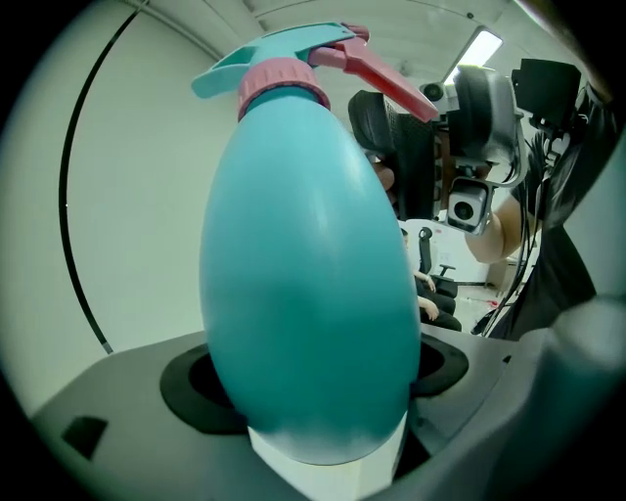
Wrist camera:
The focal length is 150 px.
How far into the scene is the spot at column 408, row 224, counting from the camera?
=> 225.7 cm
